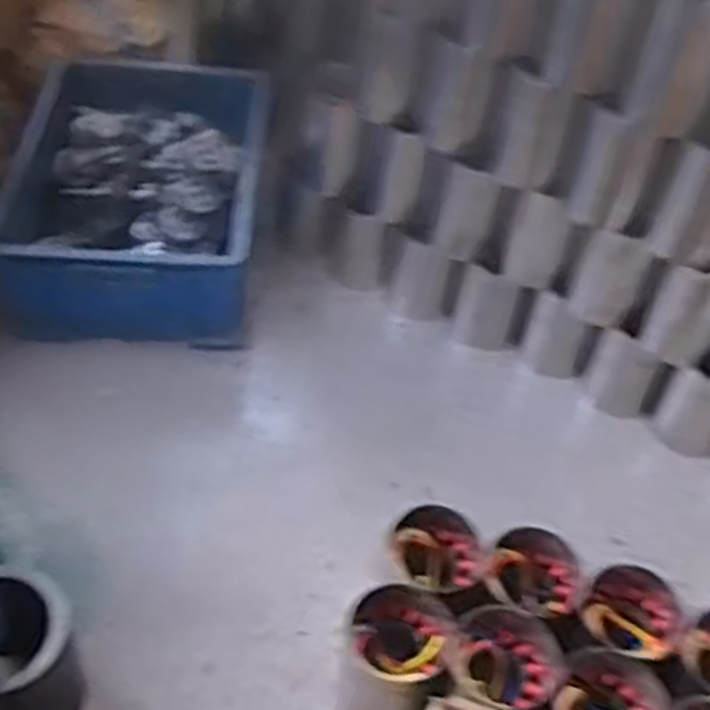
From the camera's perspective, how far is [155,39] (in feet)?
4.641

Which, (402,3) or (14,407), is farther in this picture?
(14,407)

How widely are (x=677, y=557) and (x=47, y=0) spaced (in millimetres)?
1001

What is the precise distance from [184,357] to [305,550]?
11.27 inches

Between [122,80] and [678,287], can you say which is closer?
[678,287]

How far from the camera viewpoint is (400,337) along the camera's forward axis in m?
1.258

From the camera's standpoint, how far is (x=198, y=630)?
0.972m

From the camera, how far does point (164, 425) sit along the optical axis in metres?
1.159

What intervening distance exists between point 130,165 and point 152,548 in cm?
47.8

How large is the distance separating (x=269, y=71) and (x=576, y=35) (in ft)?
1.790

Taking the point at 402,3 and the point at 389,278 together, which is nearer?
the point at 402,3

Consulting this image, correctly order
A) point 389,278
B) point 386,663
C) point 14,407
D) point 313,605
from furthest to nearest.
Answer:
point 389,278 > point 14,407 > point 313,605 > point 386,663

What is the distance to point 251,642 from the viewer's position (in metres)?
0.969

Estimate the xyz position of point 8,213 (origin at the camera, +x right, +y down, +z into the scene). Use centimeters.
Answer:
(-41.0, -16.7, 116.0)

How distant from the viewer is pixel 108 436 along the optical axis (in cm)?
113.7

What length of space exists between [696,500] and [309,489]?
43.7 centimetres

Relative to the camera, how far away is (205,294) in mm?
1177

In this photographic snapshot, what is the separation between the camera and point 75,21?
4.233 ft

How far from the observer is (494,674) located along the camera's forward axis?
2.945 feet

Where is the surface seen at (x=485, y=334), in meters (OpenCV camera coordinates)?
(0.161, -0.026, 1.234)

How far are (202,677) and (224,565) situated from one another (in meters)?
0.140

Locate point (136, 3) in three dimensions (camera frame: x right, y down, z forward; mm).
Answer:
(-302, -486, 1362)

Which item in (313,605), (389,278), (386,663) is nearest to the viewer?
(386,663)
